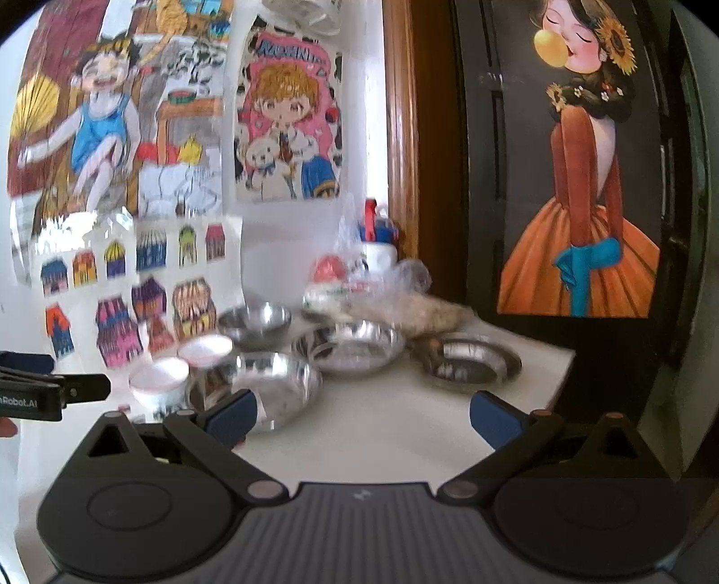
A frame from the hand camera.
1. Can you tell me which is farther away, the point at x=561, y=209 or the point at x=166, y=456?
the point at x=561, y=209
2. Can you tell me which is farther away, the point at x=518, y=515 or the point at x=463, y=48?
the point at x=463, y=48
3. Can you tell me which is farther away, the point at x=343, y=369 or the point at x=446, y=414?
the point at x=343, y=369
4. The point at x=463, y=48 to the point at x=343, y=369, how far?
88.9 cm
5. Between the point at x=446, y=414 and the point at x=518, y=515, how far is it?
38.4 cm
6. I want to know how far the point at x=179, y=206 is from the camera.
47.3 cm
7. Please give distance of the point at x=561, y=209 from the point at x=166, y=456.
102.3 cm
